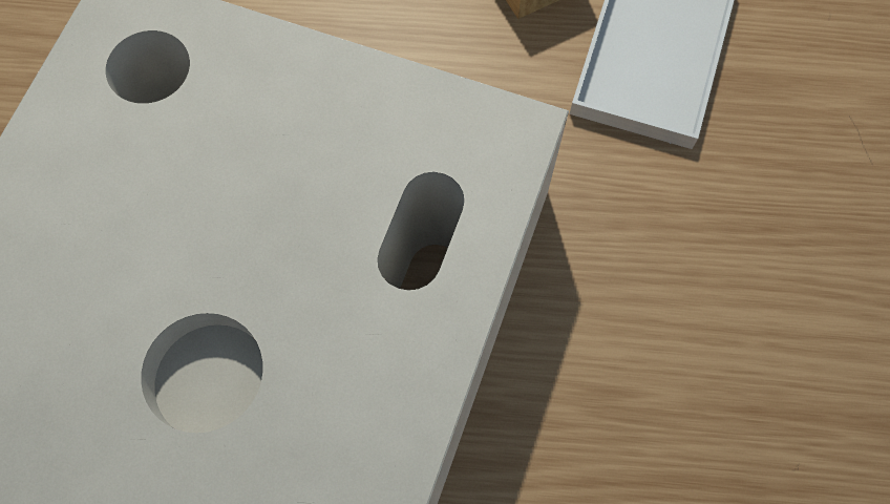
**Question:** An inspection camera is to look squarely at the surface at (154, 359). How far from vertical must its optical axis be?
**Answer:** Approx. 89 degrees

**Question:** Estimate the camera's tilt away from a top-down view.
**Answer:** Approx. 20 degrees

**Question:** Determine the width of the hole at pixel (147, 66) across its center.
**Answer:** Approx. 2.9 cm

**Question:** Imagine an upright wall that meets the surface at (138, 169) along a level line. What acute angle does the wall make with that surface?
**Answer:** Approx. 90 degrees

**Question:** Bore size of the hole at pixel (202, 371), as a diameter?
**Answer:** Approx. 3.7 cm

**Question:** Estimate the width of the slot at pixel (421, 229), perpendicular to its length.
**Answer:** Approx. 2.0 cm

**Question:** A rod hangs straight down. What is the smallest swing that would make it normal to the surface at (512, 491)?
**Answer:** Approx. 0 degrees

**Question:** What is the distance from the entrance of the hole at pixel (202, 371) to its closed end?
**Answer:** Approx. 1.4 cm

